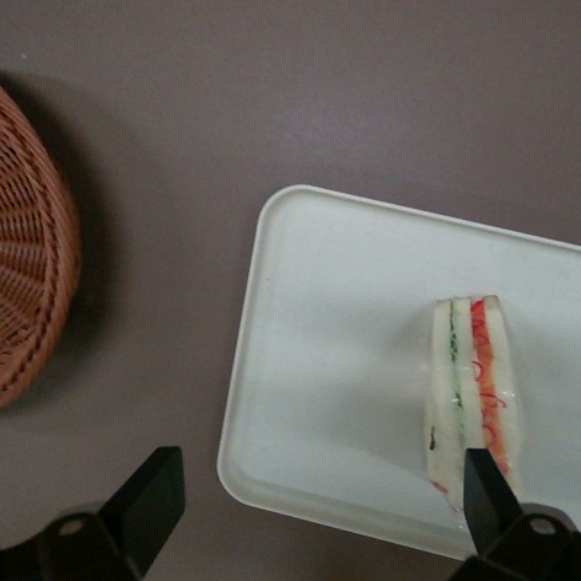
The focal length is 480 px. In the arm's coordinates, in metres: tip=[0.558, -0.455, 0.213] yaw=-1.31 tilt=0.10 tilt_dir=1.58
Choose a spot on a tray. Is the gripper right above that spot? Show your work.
Tray: pixel (335, 319)
Spot straight below the gripper: (373, 330)
Gap right in the picture ≈ -0.029 m
Gap up in the picture ≈ 0.008 m
Picture right, in the arm's axes = (cos(yaw), sin(yaw)) = (cos(-1.31), sin(-1.31)) = (0.258, -0.966)
Picture up, in the arm's axes = (-sin(yaw), cos(yaw)) = (0.966, 0.258)
Move = gap right × picture right + gap up × picture up = -0.029 × (0.258, -0.966) + 0.008 × (0.966, 0.258) = (0.000, 0.030) m
Goal = tip + move = (0.558, -0.455) + (0.000, 0.030) = (0.558, -0.425) m
Distance to move = √(0.000² + 0.030²) = 0.030 m
Lined up (within 0.02 m)? 0.030 ≥ 0.02, so no
